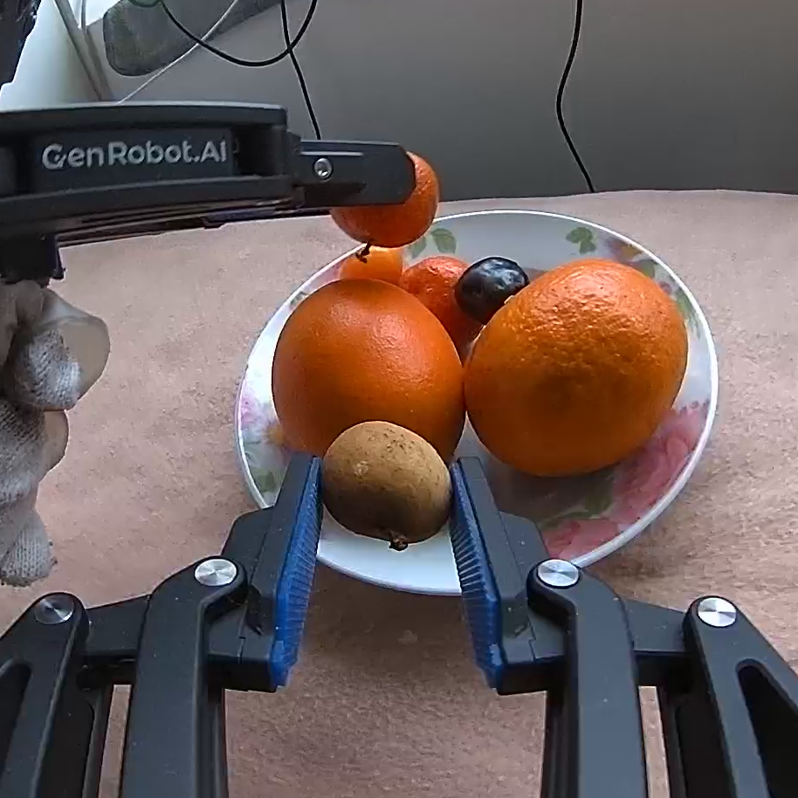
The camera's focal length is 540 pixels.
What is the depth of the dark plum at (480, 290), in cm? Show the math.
Actual size ~ 2.7 cm
Edge pixels: (461, 309), (514, 260)
Size in pixels = sqrt((514 - 461)**2 + (309 - 260)**2) = 72 px
Distance from the camera = focal length * actual size / size in pixels = 540 * 2.7 / 72 = 20.2 cm
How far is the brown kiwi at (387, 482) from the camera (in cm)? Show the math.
Actual size ~ 2.5 cm
Edge pixels: (367, 537), (408, 429)
Size in pixels = sqrt((408 - 367)**2 + (537 - 429)**2) = 116 px
Distance from the camera = focal length * actual size / size in pixels = 540 * 2.5 / 116 = 11.6 cm
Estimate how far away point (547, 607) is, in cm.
7.2
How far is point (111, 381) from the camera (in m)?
0.288
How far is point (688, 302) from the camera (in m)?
0.177
